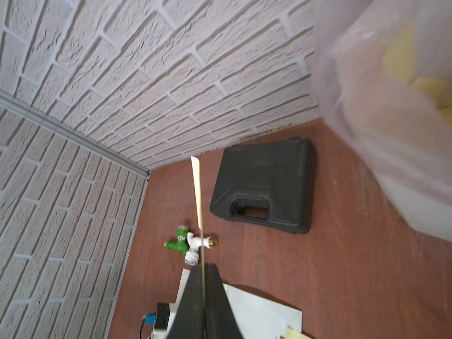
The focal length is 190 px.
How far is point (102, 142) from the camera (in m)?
0.831
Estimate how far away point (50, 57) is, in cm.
49.3
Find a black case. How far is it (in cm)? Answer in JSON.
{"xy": [262, 193], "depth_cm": 43.2}
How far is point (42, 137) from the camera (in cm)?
69.2
